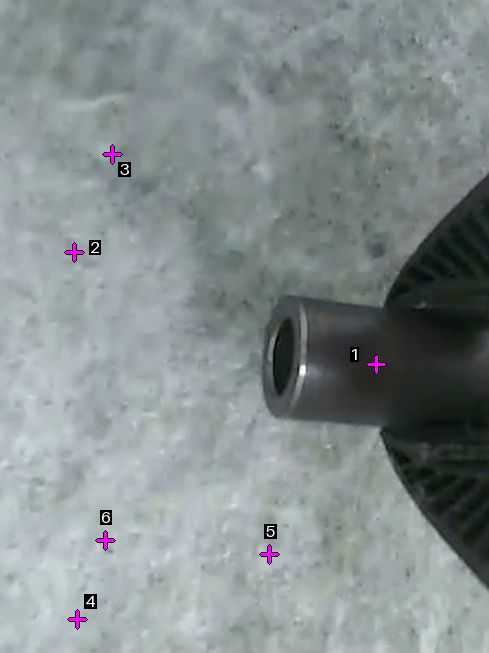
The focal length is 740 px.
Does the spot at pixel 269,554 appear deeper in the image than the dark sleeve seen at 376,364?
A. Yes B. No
A
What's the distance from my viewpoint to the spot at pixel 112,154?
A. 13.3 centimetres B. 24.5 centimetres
A
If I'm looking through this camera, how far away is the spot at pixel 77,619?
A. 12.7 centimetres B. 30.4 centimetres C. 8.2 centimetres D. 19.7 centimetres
A
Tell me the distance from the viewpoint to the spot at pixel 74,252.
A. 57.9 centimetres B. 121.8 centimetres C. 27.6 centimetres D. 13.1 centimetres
D
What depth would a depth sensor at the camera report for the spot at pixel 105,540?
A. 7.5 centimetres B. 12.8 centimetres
B
